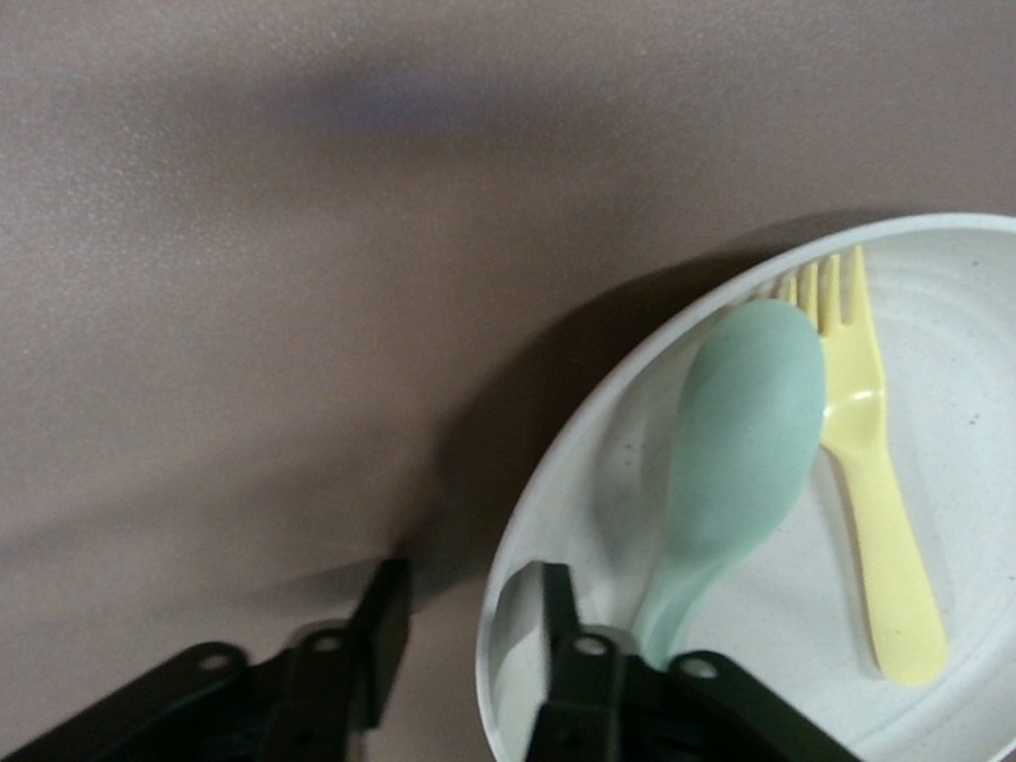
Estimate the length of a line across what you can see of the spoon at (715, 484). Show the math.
True span ≈ 2.9 cm
Opposite edges: (671, 475), (794, 500)
Span in the image = √((794 − 671)² + (500 − 475)²) = 126 px
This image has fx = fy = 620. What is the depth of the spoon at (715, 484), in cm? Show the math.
Distance from the camera = focal length × true span ÷ span in the image = 620 × 2.9 ÷ 126 = 14.3 cm
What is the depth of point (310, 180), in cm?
12.5
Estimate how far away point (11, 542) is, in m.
0.14
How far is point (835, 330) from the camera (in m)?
0.15
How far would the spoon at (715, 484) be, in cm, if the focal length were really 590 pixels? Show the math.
Distance from the camera = focal length × true span ÷ span in the image = 590 × 2.9 ÷ 126 = 13.6 cm
